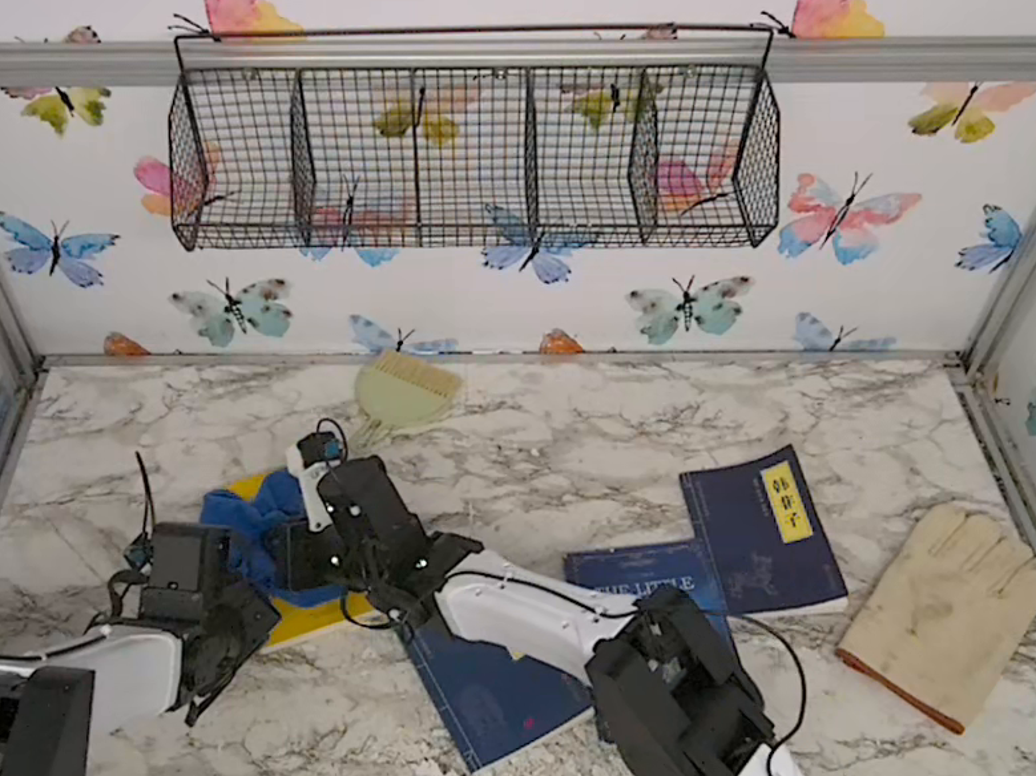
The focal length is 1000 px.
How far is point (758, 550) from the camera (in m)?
1.043
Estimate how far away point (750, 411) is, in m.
1.184
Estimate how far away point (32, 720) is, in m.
0.493
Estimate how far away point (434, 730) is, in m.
0.931
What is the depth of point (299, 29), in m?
0.954
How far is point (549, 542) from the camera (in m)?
1.067
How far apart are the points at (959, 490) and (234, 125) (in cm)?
86.8
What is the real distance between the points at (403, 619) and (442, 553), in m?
0.065
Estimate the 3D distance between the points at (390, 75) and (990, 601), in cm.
78.5
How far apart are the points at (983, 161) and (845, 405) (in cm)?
30.2
